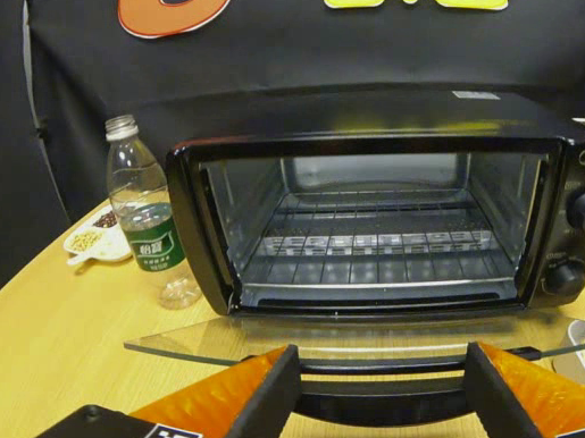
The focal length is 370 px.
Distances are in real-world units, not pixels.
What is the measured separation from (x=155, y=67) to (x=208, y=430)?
72.4 centimetres

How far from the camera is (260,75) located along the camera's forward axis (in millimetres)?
602

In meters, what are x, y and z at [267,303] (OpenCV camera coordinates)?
(-0.024, 0.083, 0.310)

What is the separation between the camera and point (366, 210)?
418 mm

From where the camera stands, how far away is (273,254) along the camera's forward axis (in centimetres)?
35.9

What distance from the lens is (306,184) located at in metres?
0.48

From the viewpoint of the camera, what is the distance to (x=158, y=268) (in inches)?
13.52

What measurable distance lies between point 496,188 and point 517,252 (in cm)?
8.6

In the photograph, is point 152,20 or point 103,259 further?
point 152,20

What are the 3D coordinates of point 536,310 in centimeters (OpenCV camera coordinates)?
(21.0, 9.7, 25.9)

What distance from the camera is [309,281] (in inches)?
12.56

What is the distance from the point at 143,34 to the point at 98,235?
44.5 centimetres

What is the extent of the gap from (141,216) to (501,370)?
30.9 cm

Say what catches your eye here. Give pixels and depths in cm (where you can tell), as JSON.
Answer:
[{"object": "water bottle", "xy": [150, 218]}, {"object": "dark handle", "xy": [379, 399], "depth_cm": 13.0}, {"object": "small dish", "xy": [94, 241], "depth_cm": 50.2}, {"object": "black electric oven", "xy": [382, 201], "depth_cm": 43.3}, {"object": "wooden table", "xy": [42, 348]}]

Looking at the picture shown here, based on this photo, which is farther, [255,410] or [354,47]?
[354,47]

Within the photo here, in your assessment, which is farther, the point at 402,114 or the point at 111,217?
the point at 111,217

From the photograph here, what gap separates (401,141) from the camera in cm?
20.3

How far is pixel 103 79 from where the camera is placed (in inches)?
26.07
